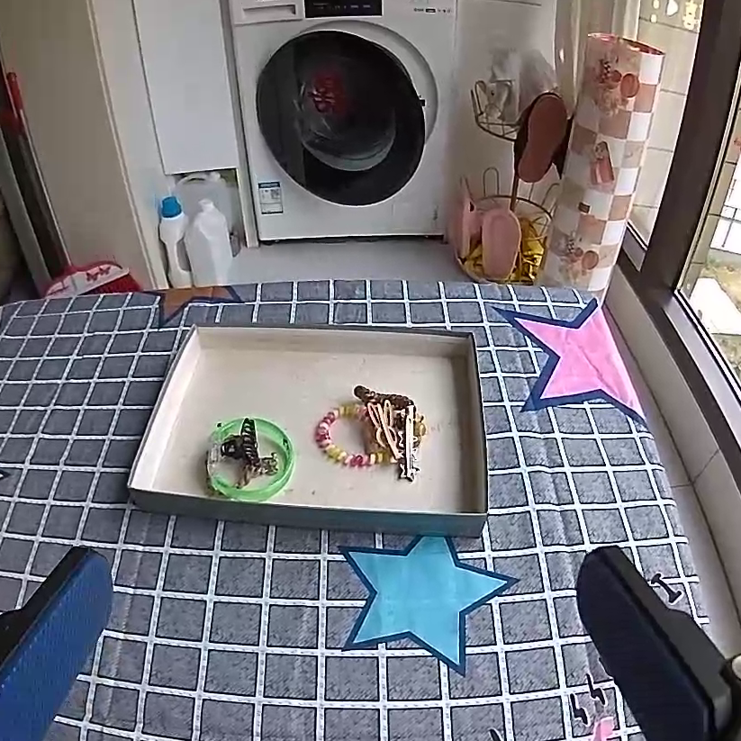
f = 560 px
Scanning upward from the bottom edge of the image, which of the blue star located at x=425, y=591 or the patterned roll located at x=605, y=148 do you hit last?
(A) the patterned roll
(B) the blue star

A

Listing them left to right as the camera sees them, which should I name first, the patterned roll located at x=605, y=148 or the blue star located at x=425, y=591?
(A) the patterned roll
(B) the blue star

B

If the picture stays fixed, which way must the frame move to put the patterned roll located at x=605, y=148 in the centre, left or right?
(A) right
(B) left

A

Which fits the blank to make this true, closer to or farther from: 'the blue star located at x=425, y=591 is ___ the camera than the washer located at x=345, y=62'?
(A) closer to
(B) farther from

A

